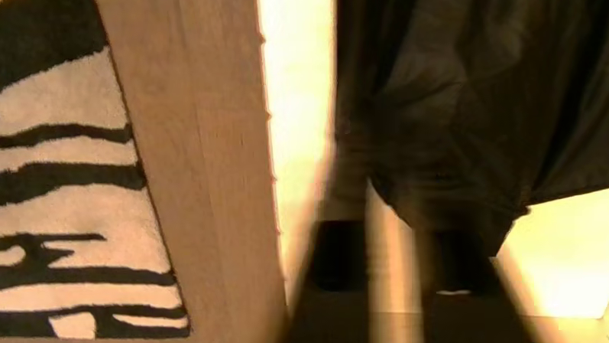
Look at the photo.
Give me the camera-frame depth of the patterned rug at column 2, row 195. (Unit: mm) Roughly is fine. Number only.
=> 676
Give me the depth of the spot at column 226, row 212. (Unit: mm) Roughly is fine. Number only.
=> 677
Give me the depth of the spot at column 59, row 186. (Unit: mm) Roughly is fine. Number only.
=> 663
